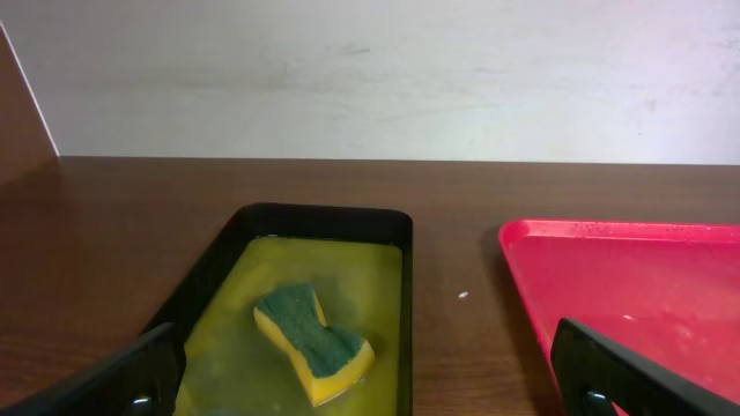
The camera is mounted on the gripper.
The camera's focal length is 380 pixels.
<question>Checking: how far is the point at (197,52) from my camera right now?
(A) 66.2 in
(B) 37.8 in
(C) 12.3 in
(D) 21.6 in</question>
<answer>(D)</answer>
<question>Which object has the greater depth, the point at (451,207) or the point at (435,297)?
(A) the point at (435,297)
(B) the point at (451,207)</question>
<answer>(B)</answer>
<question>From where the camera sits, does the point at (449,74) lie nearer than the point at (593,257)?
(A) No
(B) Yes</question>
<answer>(A)</answer>
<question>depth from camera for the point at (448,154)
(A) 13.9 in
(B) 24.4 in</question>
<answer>(B)</answer>
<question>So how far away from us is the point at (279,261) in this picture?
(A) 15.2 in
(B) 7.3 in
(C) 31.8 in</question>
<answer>(A)</answer>
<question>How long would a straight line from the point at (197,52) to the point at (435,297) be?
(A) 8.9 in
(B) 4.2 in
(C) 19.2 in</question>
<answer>(C)</answer>
